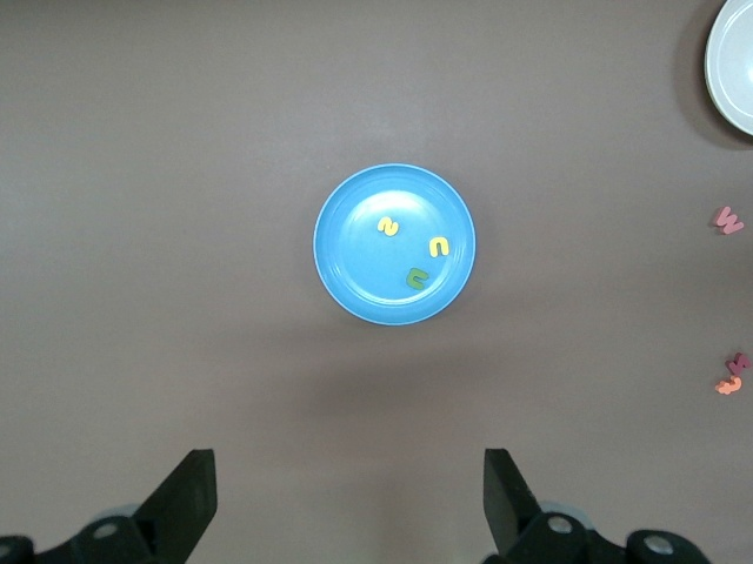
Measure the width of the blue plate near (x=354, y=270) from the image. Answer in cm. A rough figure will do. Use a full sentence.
Width-wise, the blue plate near (x=354, y=270) comes in at 20 cm.
